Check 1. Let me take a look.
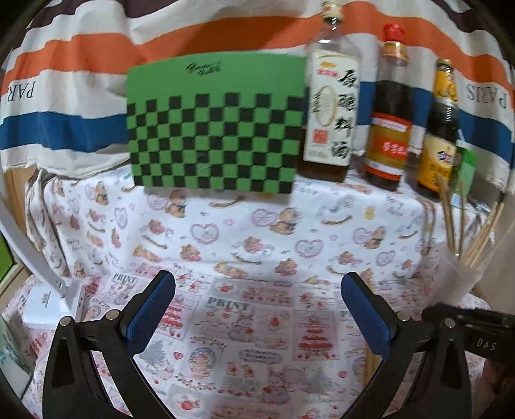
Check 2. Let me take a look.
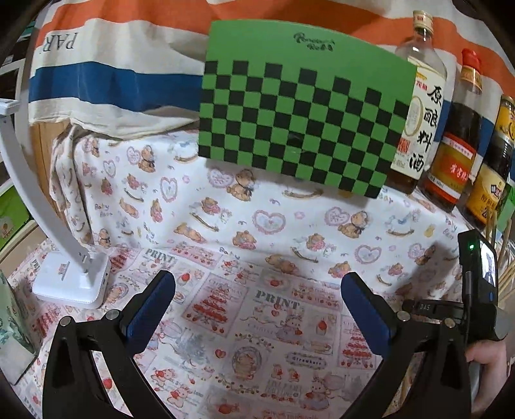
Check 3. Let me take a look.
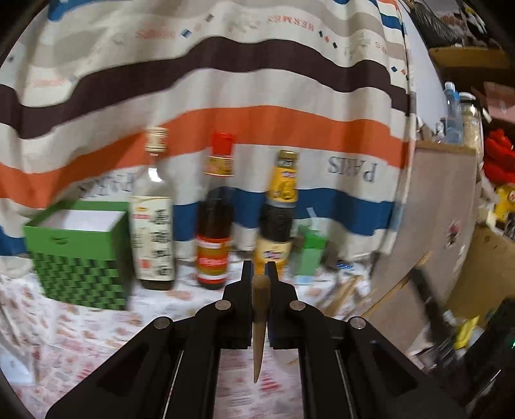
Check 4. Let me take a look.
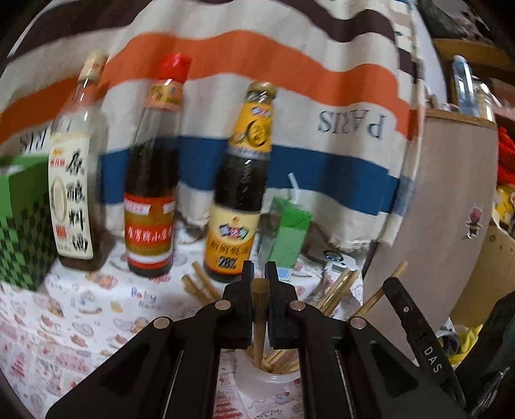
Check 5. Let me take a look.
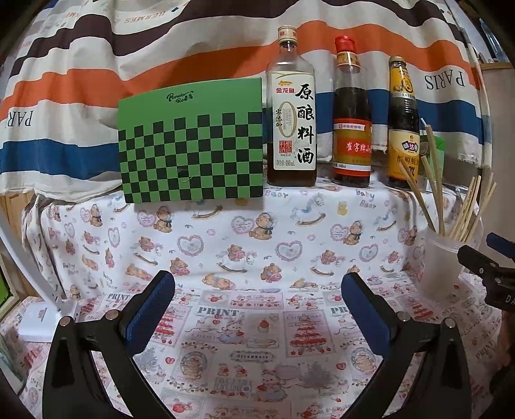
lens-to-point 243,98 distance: 18 centimeters.
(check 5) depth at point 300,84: 22 centimeters.
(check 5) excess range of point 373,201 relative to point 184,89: 7 centimeters.
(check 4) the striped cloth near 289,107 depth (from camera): 24 centimeters.
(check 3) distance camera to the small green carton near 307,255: 36 centimeters.
